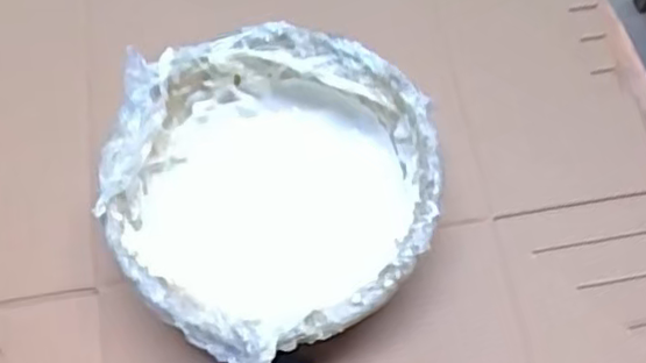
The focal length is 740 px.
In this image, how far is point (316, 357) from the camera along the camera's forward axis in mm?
446

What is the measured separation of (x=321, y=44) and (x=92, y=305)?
22.0cm

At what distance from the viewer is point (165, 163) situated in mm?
476

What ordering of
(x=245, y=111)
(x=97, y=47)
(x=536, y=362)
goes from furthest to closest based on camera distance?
(x=97, y=47), (x=245, y=111), (x=536, y=362)

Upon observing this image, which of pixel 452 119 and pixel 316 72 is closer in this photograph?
pixel 316 72

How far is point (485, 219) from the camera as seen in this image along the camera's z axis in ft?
1.598

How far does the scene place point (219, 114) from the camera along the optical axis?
0.499m

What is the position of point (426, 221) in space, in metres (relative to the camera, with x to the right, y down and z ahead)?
(0.058, 0.023, 0.417)

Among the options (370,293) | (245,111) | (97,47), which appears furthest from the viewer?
(97,47)

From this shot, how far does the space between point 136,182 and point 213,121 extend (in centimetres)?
7.4

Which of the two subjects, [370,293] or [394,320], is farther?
[394,320]

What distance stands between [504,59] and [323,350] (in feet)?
0.808

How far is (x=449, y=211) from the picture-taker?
48.9 centimetres

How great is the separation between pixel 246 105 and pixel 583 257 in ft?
0.802

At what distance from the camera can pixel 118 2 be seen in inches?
33.00

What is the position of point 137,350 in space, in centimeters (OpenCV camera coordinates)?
(-11.7, 10.7, 48.0)

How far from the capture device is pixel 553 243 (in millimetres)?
482

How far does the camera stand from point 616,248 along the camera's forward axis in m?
0.479

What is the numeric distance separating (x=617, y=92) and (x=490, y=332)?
204 millimetres

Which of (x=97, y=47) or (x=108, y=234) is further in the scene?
(x=97, y=47)

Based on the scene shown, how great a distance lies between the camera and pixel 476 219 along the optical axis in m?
0.487

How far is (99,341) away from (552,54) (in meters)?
0.369

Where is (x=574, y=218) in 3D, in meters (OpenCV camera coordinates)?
(0.166, 0.024, 0.485)
